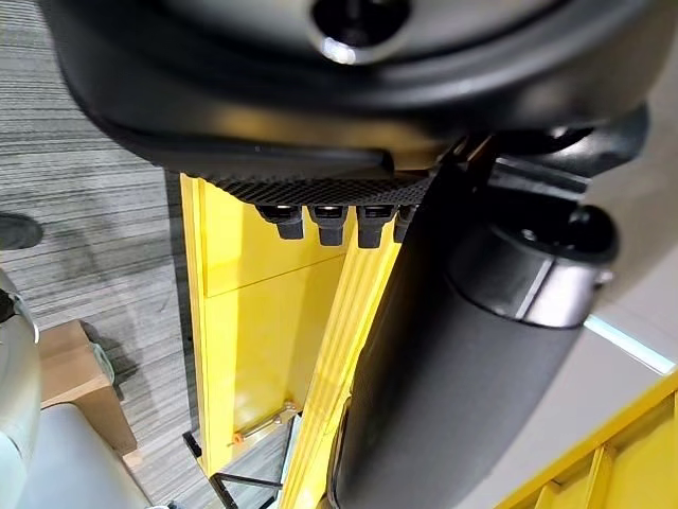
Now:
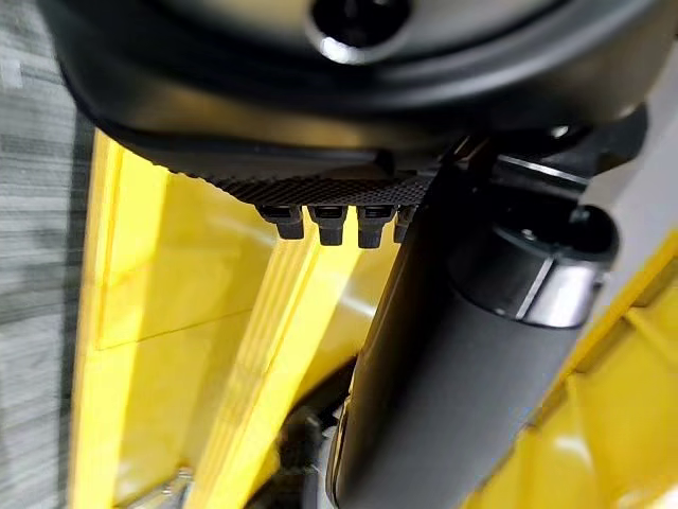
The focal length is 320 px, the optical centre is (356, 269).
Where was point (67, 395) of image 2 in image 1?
[188, 337]
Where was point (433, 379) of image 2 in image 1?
on the gripper
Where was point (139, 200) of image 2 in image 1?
hidden
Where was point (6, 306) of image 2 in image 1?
[127, 262]
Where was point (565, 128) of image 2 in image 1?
on the gripper
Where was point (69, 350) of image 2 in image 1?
[184, 298]
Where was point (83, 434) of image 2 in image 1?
[204, 371]
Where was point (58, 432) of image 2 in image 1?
[185, 368]
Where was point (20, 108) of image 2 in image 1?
hidden
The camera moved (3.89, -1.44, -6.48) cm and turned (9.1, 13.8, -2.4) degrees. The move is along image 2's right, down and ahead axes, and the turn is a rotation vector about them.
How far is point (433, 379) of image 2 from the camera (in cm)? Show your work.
Match in image 1: it moves with the camera, so can't triangulate
Depth: about 6.6 cm
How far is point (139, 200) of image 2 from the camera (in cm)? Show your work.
Match in image 1: hidden, so can't triangulate
Depth: about 55.9 cm
